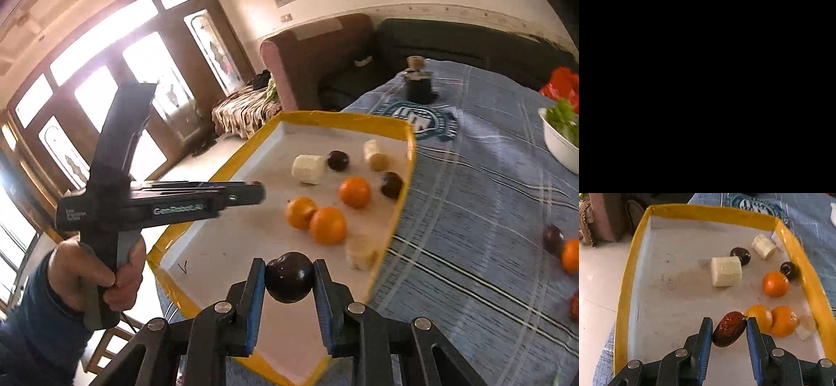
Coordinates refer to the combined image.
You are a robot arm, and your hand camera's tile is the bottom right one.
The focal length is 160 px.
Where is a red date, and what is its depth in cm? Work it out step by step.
Pixel: (729, 332)
Edges: (716, 345), (742, 313)
Span in the image = sqrt((742 - 716)**2 + (345 - 313)**2) = 41 px
True span ~ 3.1 cm
Distance from the camera = focal length * true span / span in the image = 160 * 3.1 / 41 = 12.1 cm
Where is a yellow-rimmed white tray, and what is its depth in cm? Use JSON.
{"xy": [679, 261], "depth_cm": 20.5}
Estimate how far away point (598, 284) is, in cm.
91.9
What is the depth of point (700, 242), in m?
0.234
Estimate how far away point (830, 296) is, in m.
0.243
